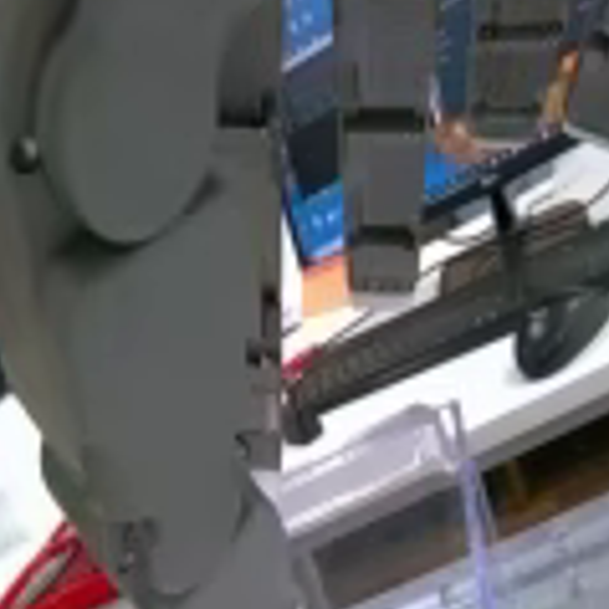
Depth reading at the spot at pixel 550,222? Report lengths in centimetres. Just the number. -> 90.3
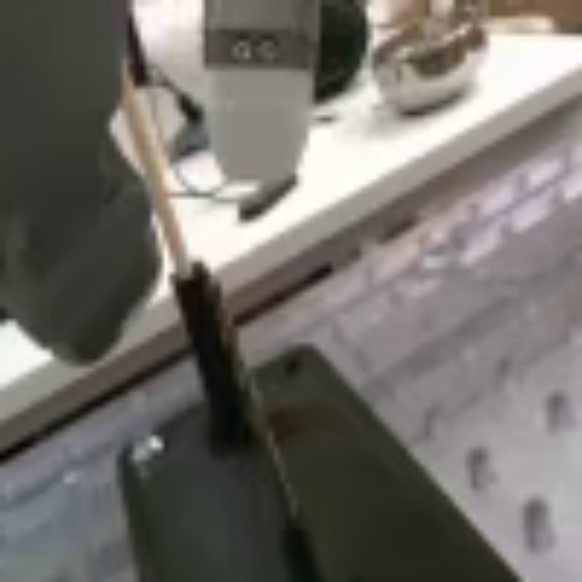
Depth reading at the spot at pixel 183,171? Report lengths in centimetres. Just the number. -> 89.3
